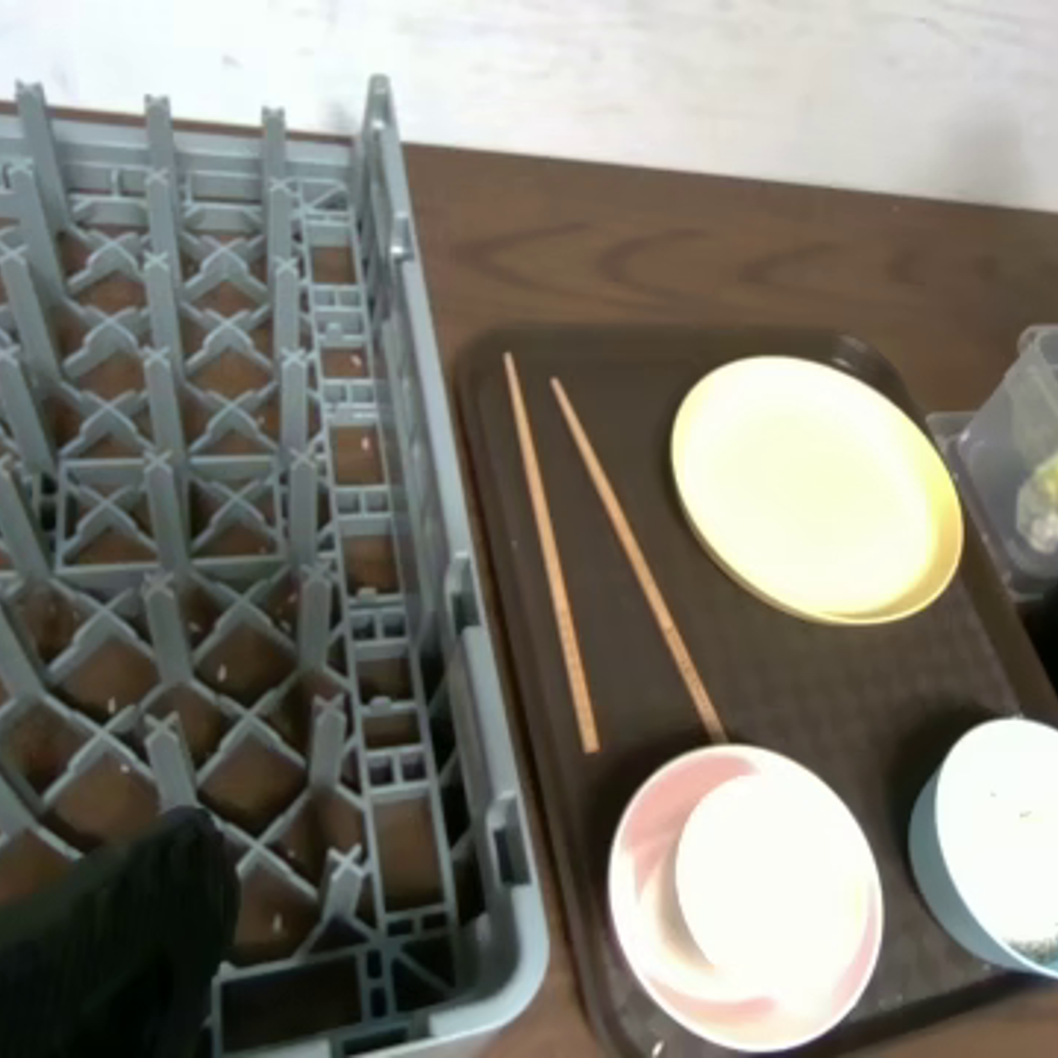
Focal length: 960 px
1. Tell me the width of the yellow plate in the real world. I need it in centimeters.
19 centimetres
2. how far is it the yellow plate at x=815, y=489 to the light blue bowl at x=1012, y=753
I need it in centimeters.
19 centimetres
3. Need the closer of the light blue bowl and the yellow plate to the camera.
The light blue bowl
